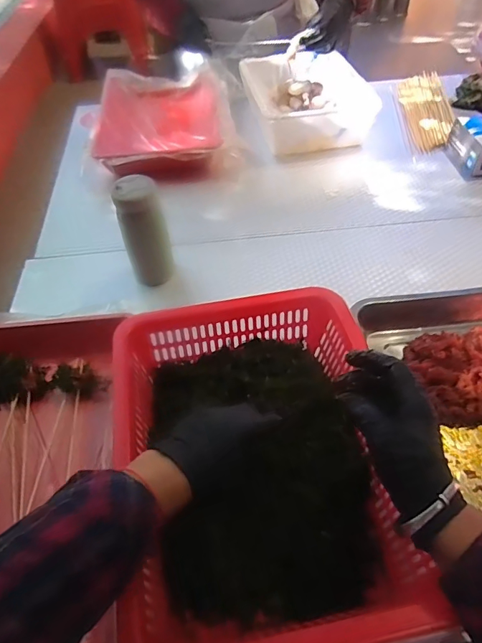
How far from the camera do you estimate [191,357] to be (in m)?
0.554

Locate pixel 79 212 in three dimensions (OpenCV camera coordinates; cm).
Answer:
(-30.3, -20.4, 84.2)

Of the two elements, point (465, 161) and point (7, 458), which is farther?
point (465, 161)

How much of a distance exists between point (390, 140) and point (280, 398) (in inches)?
28.45

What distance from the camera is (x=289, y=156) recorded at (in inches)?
37.30

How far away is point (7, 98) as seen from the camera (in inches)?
78.50

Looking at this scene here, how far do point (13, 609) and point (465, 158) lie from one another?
0.973 meters

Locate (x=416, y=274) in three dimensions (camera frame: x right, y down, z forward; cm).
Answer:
(28.1, -7.5, 72.2)

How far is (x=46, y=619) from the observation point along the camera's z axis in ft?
0.769

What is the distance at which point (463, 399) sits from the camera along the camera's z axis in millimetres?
527

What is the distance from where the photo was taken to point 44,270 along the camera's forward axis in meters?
0.745

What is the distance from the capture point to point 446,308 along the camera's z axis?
2.186 feet

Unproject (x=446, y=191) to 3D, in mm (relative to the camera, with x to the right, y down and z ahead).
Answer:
(397, -250, 875)

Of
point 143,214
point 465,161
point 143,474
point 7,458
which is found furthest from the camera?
point 465,161

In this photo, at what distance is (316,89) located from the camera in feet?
3.322

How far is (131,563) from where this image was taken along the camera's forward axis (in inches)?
11.51

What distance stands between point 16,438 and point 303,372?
34.1 cm

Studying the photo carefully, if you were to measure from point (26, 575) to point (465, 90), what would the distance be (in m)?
1.268

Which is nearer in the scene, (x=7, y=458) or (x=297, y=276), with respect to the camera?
(x=7, y=458)

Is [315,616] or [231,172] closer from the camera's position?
[315,616]

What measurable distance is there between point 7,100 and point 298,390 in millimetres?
2143

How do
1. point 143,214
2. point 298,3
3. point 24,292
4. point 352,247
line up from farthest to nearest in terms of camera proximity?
1. point 298,3
2. point 352,247
3. point 24,292
4. point 143,214

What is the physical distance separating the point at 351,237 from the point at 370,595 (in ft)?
1.805
